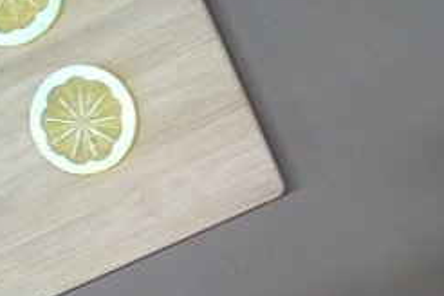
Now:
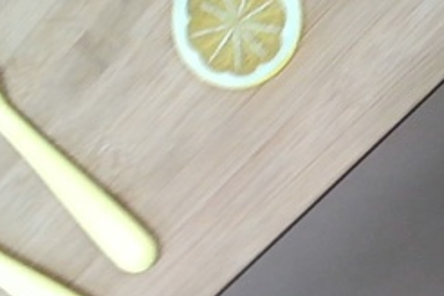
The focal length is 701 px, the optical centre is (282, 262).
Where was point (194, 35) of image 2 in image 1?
[46, 118]
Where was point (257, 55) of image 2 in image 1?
[90, 152]
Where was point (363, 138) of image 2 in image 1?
[153, 241]
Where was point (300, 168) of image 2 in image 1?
[98, 247]
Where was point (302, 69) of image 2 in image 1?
[122, 175]
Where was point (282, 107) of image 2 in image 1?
[98, 197]
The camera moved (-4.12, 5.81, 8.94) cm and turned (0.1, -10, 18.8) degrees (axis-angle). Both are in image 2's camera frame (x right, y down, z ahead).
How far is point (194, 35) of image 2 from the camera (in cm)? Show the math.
Same point in image 1: (46, 118)
Lens distortion: small
With the camera's turn undone = (46, 118) rotated by (-0.1, 10, -18.8) degrees = (142, 186)
Disparity in y = 186 - 35 = 151 px
Pixels from centre = 186 - 262 = -76 px
Depth = (focal length × move down - pixels from centre × move ahead) / disparity = (701 × 5.81 - (-76) × 8.94) / 151 = (4072.81 - (-679.44)) / 151 = 4752.25 / 151 = 31.5 cm
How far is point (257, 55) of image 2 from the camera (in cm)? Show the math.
Same point in image 1: (90, 152)
Lens distortion: small
With the camera's turn undone = (90, 152) rotated by (-0.1, 10, -18.8) degrees = (191, 203)
Disparity in y = 203 - 55 = 148 px
Pixels from centre = 203 - 262 = -59 px
Depth = (focal length × move down - pixels from centre × move ahead) / disparity = (701 × 5.81 - (-59) × 8.94) / 148 = (4072.81 - (-527.46)) / 148 = 4600.27 / 148 = 31.1 cm
